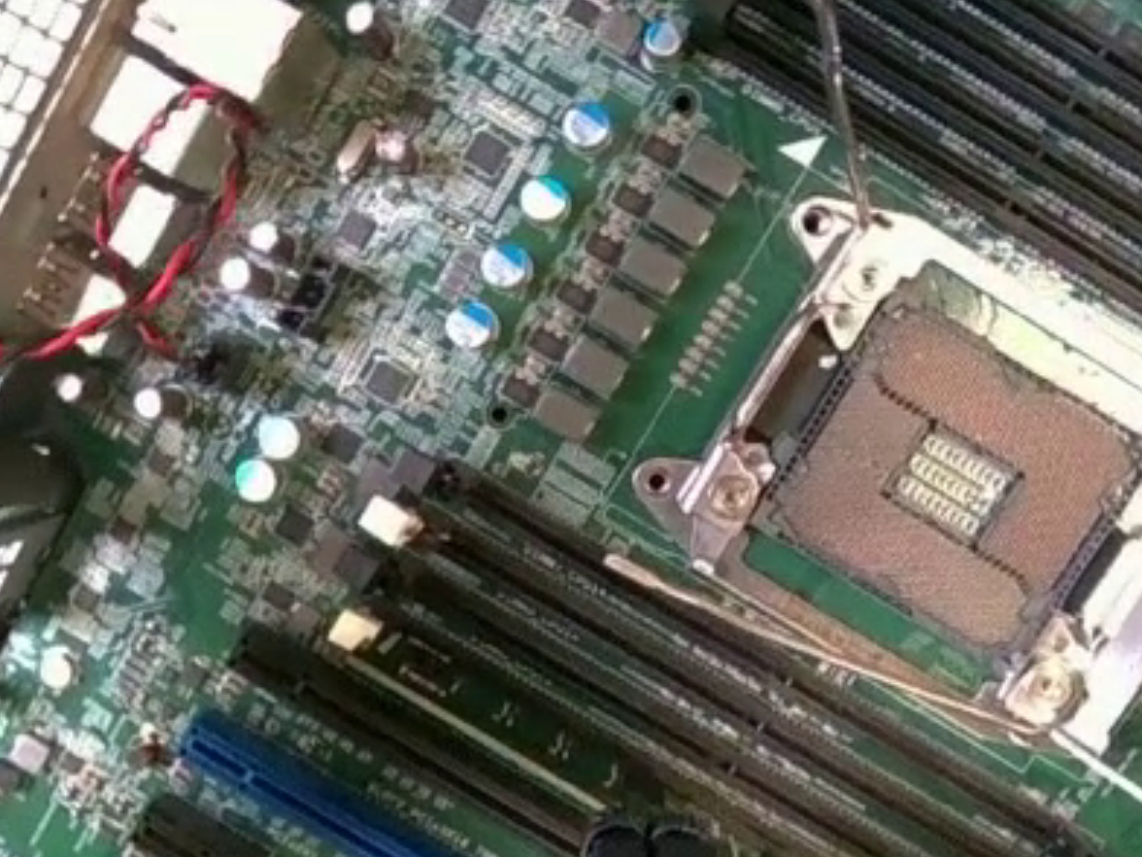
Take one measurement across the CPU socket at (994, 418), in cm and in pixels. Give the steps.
True size ≈ 6.8 cm
Edges: (883, 601), (1076, 285)
Size in pixels = sqrt((1076 - 883)^2 + (601 - 285)^2) = 370 px
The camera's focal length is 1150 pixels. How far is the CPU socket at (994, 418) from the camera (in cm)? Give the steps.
Distance from the camera = focal length * true size / size in pixels = 1150 * 6.8 / 370 = 21.1 cm
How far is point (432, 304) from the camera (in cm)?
21.6
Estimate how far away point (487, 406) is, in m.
0.218
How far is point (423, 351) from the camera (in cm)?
21.8
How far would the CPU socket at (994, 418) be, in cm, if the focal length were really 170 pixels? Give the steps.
Distance from the camera = focal length * true size / size in pixels = 170 * 6.8 / 370 = 3.1 cm
